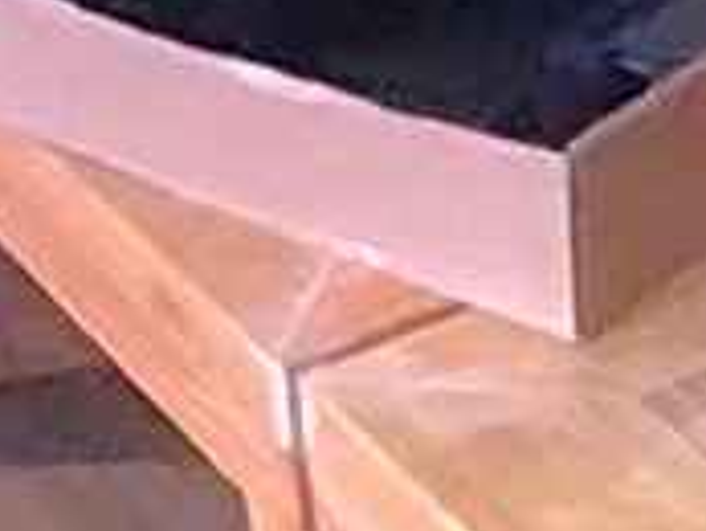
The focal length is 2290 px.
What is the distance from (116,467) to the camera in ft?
6.94

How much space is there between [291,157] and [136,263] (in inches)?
3.25

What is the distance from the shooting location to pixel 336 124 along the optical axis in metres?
0.95

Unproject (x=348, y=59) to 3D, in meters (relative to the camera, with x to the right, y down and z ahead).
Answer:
(-0.002, -0.101, 1.133)

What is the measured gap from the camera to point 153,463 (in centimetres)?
211.4

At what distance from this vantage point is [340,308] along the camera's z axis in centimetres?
90.9

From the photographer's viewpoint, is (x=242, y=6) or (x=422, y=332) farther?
(x=242, y=6)

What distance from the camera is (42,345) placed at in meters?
2.19

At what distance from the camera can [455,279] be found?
2.985ft

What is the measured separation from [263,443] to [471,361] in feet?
0.36

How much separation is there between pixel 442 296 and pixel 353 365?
0.166 feet

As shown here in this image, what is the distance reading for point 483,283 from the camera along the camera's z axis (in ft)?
2.95

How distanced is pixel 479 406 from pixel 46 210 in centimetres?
27.5

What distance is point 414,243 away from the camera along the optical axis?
0.93m

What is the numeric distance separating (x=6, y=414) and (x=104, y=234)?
1163 millimetres

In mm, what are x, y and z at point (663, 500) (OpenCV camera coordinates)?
(109, 83, 800)

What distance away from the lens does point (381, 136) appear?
0.94m

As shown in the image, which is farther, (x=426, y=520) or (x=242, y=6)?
(x=242, y=6)

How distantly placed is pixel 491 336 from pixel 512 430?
0.202 ft

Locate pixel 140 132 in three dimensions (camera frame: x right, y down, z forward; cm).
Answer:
(-9.0, -5.7, 99.9)
